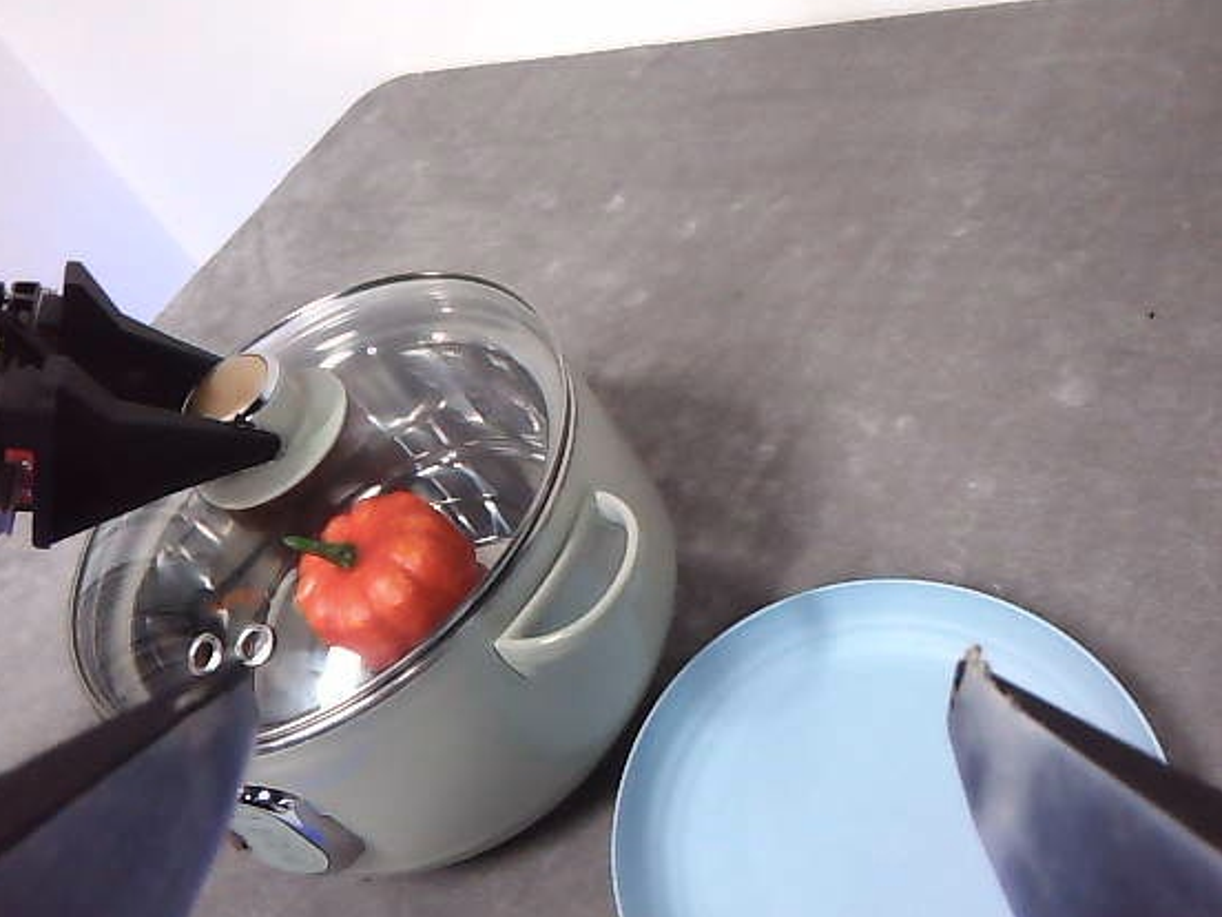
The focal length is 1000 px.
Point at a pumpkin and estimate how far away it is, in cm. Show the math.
Location: (386, 574)
Edge pixels: (304, 619), (463, 536)
Apparent size = √((463 − 304)² + (619 − 536)²) = 179 px
Physical size ≈ 7.6 cm
Distance from the camera = focal length × physical size ÷ apparent size = 1000 × 7.6 ÷ 179 = 42.5 cm
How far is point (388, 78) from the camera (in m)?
1.050
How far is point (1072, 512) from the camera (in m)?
0.427
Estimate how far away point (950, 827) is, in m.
0.366
